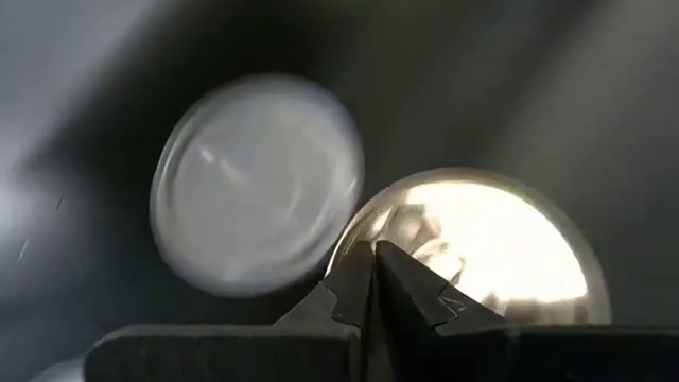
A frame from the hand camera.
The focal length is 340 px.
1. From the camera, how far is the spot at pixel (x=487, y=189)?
4.8 in.
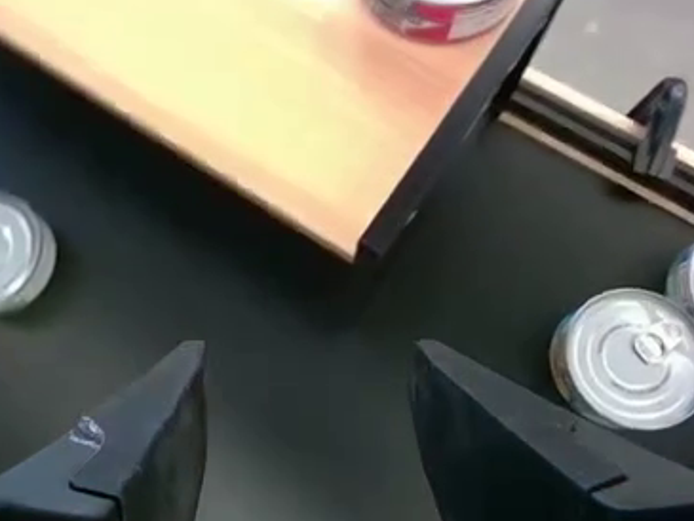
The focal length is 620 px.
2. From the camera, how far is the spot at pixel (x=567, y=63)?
57.7 in.
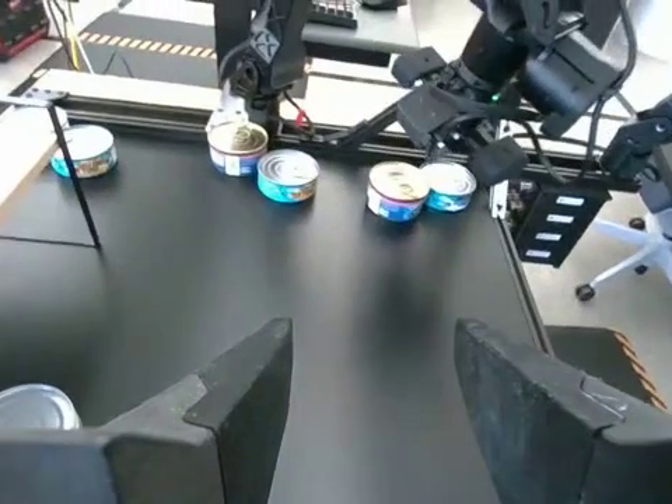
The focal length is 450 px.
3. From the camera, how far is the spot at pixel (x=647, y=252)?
69.1 in.
